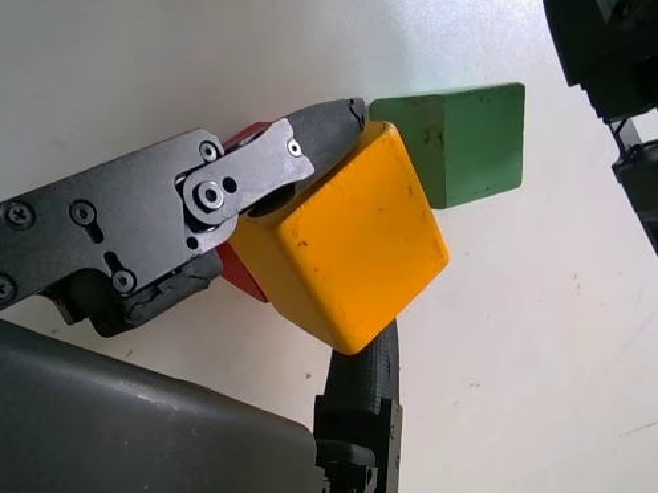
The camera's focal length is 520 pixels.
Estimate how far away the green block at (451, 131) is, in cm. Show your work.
Physical size ≈ 4.5 cm
Opposite edges: (446, 91), (460, 203)
Size in the image = √((460 − 446)² + (203 − 91)²) = 113 px
Depth = focal length × physical size / size in the image = 520 × 4.5 / 113 = 20.7 cm
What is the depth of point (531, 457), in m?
0.374
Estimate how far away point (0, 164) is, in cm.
17.2
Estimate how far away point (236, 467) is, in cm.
7.8
